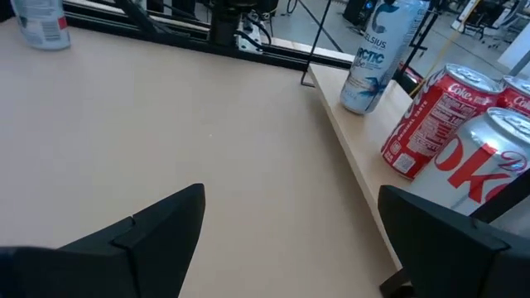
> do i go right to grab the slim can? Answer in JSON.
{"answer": true}
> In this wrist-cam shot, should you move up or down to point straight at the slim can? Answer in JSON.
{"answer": "up"}
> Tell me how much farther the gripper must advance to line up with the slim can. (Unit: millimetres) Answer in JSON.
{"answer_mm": 261}
